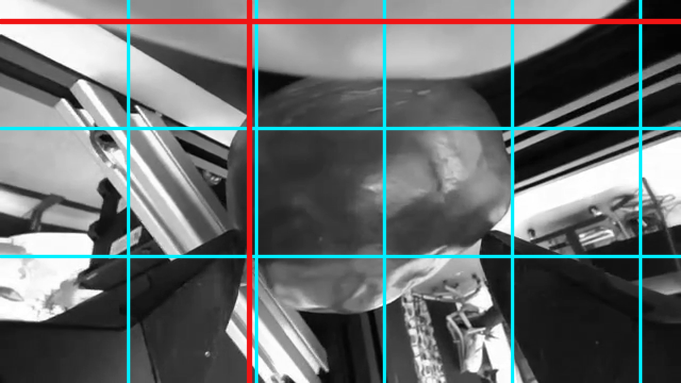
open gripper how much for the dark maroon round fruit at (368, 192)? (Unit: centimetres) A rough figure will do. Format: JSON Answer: {"answer_cm": 8}
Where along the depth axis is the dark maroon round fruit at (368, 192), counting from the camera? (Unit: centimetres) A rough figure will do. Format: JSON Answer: {"answer_cm": 8}
